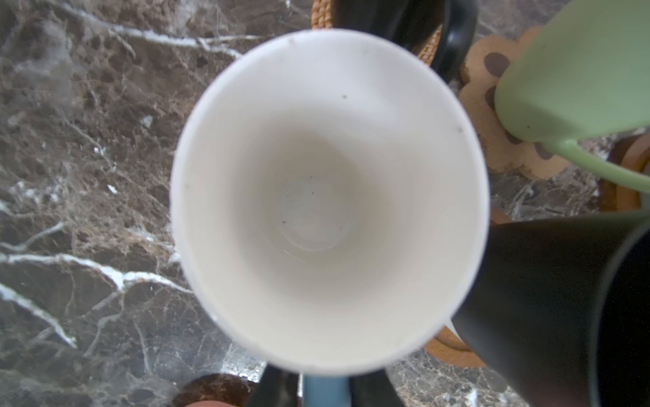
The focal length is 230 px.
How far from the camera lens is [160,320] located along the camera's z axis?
0.15 m

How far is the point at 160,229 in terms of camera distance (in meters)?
0.16

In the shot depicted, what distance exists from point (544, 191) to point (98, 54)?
35.7cm

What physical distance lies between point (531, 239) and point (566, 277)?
0.078 ft

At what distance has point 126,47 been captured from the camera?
164 mm

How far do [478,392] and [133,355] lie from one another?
0.25 m

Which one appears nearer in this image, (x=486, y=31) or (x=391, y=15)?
(x=391, y=15)

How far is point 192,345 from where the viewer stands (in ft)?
0.51

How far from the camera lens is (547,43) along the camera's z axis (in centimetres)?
13.5

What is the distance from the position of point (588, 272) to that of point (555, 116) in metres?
0.12

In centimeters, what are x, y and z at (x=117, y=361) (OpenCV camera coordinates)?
(-13.6, 9.7, 15.0)

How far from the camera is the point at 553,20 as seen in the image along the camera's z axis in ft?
0.45

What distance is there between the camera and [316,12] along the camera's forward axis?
175 millimetres

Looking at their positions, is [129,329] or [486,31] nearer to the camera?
[129,329]

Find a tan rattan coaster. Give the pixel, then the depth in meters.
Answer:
[322,14], 0.174 meters

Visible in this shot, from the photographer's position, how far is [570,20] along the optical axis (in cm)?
12.2

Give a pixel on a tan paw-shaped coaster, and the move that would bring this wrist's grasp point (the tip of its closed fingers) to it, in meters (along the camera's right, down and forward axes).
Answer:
(493,116), offset (0.137, -0.116, 0.087)

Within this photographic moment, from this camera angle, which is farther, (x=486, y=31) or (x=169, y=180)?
(x=486, y=31)

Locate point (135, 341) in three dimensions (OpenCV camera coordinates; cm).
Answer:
(-12.5, 8.6, 15.2)
